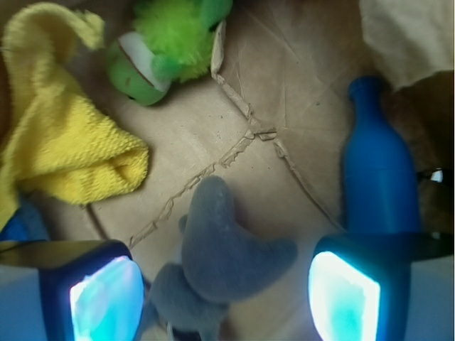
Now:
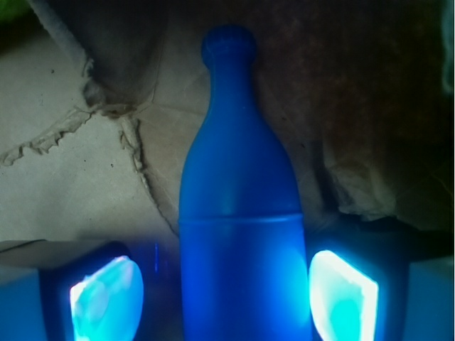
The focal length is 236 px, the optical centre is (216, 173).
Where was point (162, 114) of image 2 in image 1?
[292, 133]
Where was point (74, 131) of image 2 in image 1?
[243, 151]
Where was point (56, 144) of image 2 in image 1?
[234, 160]
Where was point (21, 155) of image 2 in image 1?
[214, 170]
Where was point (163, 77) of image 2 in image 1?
[289, 110]
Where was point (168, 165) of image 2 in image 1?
[301, 163]
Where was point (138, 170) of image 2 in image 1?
[285, 168]
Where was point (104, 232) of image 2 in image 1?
[269, 209]
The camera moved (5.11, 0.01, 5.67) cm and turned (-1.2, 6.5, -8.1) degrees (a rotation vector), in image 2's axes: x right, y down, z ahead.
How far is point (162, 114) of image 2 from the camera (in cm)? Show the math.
Same point in image 1: (292, 133)
Lens distortion: small
Corrected for the turn = (292, 133) rotated by (1.2, -6.5, 8.1) degrees = (269, 138)
Disparity in x = 269 - 162 = 107 px
Pixels from centre = 269 - 216 = 53 px
Depth = (focal length × move right - pixels from centre × move ahead) / disparity = (236 × 5.11 - 53 × 5.67) / 107 = (1205.96 - 300.51) / 107 = 905.45 / 107 = 8.5 cm
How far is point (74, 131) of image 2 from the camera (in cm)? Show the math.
Same point in image 1: (243, 151)
Lens distortion: small
Corrected for the turn = (243, 151) rotated by (1.2, -6.5, 8.1) degrees = (219, 148)
Disparity in x = 219 - 74 = 145 px
Pixels from centre = 219 - 216 = 3 px
Depth = (focal length × move right - pixels from centre × move ahead) / disparity = (236 × 5.11 - 3 × 5.67) / 145 = (1205.96 - 17.01) / 145 = 1188.95 / 145 = 8.2 cm
